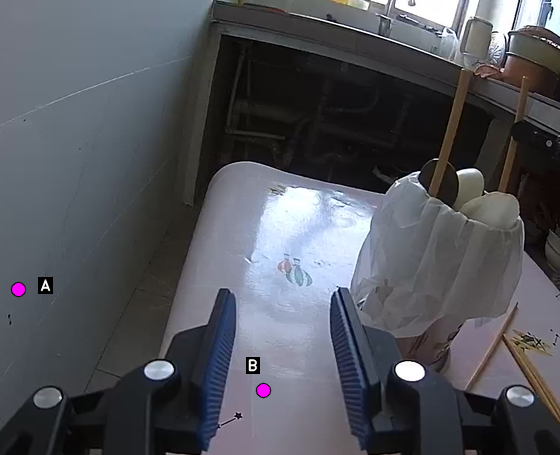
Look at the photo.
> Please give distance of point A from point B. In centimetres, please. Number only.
34.7
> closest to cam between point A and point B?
point B
